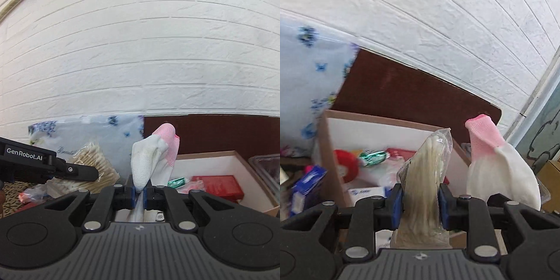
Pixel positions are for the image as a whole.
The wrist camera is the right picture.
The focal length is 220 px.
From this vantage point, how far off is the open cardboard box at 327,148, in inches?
~12 inches
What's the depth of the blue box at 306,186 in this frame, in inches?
~9 inches
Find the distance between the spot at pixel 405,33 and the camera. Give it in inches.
~15 inches
